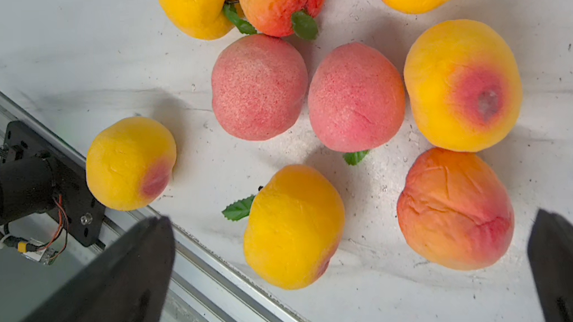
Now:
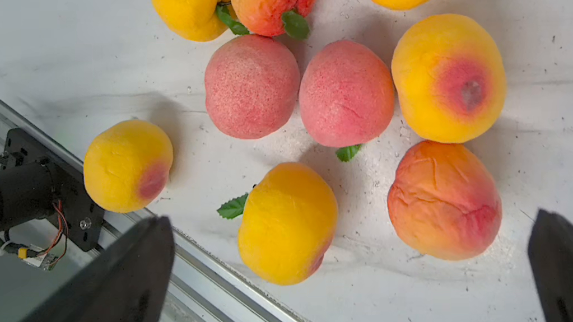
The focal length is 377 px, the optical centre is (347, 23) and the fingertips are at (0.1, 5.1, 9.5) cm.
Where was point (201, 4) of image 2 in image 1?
[208, 2]
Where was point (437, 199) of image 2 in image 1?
[449, 209]
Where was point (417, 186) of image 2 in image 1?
[429, 194]
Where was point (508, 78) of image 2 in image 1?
[523, 86]
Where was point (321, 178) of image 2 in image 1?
[327, 181]
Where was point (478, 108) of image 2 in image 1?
[494, 118]
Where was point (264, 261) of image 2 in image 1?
[270, 264]
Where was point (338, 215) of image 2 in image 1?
[344, 219]
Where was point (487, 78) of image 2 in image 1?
[504, 88]
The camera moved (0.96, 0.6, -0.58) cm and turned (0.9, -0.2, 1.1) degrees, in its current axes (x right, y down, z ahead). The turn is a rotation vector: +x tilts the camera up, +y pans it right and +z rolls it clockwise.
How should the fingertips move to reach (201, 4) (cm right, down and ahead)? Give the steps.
Same point in image 1: (208, 2)
Lens distortion: small
Corrected for the turn = (208, 2) rotated by (-0.9, 0.2, -1.1) degrees = (209, 11)
Shift in x = 209 - 201 = 8 px, too small to triangulate
Estimated depth ≈ 31.0 cm
Right of the camera = (x - centre x) * depth / focal length = (201 - 347) * 31.0 / 377 = -12.0 cm
Down from the camera = (y - centre y) * depth / focal length = (4 - 23) * 31.0 / 377 = -1.6 cm
Offset = (right, down, depth) - fingertips = (-12.0, -1.6, 31.0) - (0.1, 5.1, 9.5) = (-12.1, -6.7, 21.5) cm
If I closed now, would that point be between the fingertips? no
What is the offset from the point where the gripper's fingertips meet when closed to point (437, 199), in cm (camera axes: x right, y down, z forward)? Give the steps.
Same point in image 1: (449, 209)
Lens distortion: small
Corrected for the turn = (449, 209) rotated by (-0.9, 0.2, -1.1) degrees = (455, 215)
Shift in x = 455 - 437 = 18 px
Pixels from centre = 455 - 347 = 108 px
Depth = (focal length * move right - pixels from centre * move ahead) / shift = (377 * 0.96 - 108 * (-0.58)) / 18 = (361.92 - (-62.64)) / 18 = 424.56 / 18 = 23.6 cm
Right of the camera ≈ 5.6 cm
Down from the camera ≈ 10.2 cm
Offset = (right, down, depth) - fingertips = (5.6, 10.2, 23.6) - (0.1, 5.1, 9.5) = (5.5, 5.1, 14.1) cm
If I closed now, would that point be between the fingertips? no
